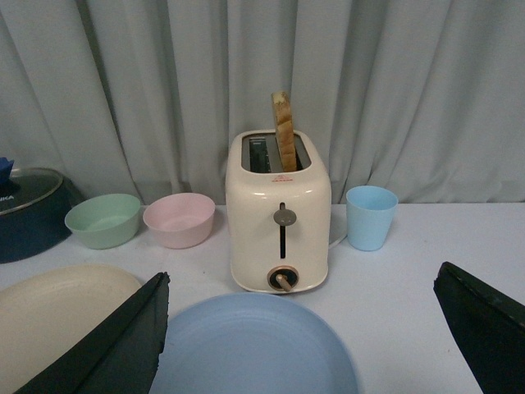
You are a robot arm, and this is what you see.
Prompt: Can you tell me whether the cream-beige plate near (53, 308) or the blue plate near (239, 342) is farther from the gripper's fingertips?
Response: the cream-beige plate

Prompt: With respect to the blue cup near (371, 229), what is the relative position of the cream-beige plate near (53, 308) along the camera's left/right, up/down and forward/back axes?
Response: left: 0.434m / down: 0.097m / back: 0.068m

